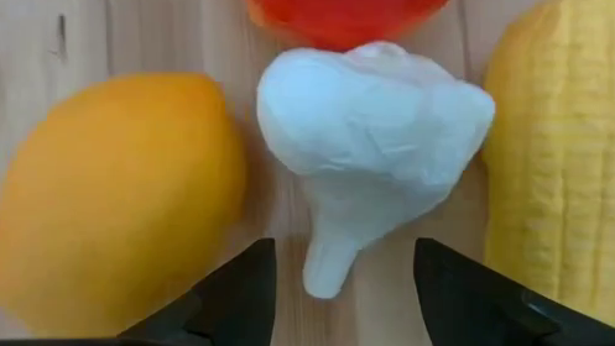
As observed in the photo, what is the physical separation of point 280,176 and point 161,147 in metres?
0.050

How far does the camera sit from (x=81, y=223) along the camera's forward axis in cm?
8.3

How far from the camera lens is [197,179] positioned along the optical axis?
0.302 feet

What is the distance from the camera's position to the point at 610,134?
9.5cm

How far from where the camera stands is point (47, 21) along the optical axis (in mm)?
143

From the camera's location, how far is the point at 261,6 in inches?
3.90

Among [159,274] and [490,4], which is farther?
[490,4]

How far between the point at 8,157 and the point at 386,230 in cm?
13.0

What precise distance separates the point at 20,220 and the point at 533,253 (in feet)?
0.388

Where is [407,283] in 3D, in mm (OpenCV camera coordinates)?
(32, 35, 127)

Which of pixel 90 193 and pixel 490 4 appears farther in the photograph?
pixel 490 4

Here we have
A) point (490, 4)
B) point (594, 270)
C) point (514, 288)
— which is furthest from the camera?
point (490, 4)

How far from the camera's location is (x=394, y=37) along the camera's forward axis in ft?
0.342

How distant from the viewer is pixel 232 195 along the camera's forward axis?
0.103 metres

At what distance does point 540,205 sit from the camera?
0.315ft

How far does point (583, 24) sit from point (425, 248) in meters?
0.067

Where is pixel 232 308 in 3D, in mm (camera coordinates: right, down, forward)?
(-13, 23, 66)

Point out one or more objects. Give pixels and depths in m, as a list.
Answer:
- white garlic (373, 136): 0.080 m
- yellow corn cob (569, 148): 0.095 m
- yellow-orange lemon (111, 198): 0.085 m
